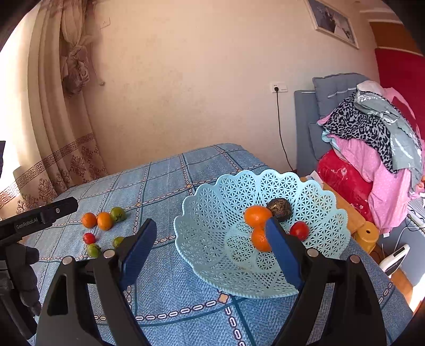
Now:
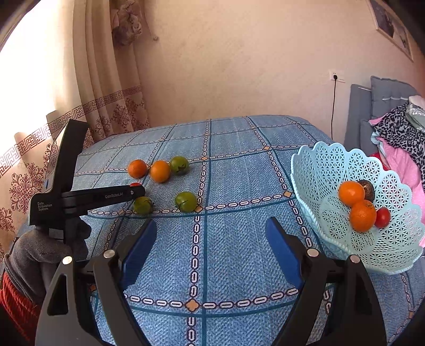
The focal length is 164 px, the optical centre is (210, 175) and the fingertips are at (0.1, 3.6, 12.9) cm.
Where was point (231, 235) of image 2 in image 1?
[152, 266]
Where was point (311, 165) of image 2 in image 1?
[214, 198]
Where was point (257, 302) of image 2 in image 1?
[171, 315]
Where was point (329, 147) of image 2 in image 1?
[235, 176]
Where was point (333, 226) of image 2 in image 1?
[236, 250]
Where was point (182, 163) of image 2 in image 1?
[118, 213]
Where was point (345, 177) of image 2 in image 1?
[258, 199]
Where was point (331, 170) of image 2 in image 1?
[241, 197]
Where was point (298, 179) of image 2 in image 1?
[196, 216]
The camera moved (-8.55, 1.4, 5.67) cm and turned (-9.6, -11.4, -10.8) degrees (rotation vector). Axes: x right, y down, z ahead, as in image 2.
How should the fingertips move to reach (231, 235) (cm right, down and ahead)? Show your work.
In image 1: (152, 266)
Lens distortion: too large to triangulate
Depth ~ 17.9 cm
Right of the camera ~ 2.4 cm
Down from the camera ~ 6.9 cm
From the fingertips = (right, down, depth) - fingertips = (2.4, 6.9, 17.9) - (0.1, 3.6, 12.9) = (2.3, 3.3, 5.0) cm
Between the fingers? no
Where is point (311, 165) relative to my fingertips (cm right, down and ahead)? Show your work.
In image 1: (214, 198)
Lens distortion: too large to triangulate
Depth ~ 19.5 cm
Right of the camera ~ 13.8 cm
Down from the camera ~ -1.5 cm
From the fingertips = (right, down, depth) - fingertips = (13.8, -1.5, 19.5) - (0.1, 3.6, 12.9) = (13.7, -5.1, 6.6) cm
Between the fingers? no
